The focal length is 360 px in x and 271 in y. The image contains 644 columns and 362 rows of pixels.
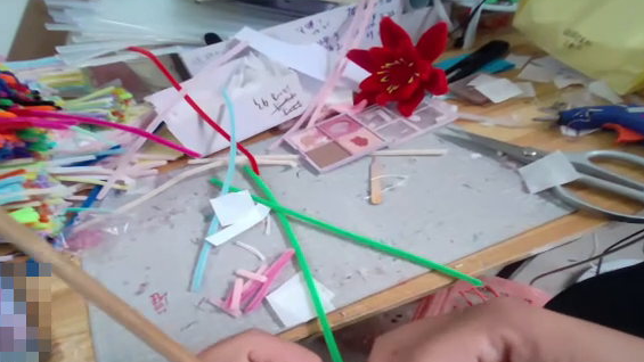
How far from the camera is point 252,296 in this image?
274 millimetres

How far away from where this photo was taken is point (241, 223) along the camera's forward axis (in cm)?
34.8

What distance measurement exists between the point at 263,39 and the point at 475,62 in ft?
0.941

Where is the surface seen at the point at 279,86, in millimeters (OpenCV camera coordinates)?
(-49, -139, 455)

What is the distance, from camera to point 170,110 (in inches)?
16.67

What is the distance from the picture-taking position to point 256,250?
0.320 meters

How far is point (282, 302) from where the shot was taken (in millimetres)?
268

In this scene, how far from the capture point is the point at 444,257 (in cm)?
29.0

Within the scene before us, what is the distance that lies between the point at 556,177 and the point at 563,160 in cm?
2.4

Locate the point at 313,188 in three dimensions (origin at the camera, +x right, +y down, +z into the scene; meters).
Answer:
(-0.009, 0.013, 0.386)

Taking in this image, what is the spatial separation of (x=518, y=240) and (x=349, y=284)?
0.499ft

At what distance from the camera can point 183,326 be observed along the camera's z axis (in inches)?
10.56

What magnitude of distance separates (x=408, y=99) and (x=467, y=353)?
16.34 inches

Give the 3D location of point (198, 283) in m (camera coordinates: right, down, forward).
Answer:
(-0.110, 0.121, 0.299)

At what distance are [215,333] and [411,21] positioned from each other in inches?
23.65

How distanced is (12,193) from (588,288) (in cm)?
52.4

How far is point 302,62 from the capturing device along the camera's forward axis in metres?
0.519

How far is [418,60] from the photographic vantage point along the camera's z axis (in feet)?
1.465
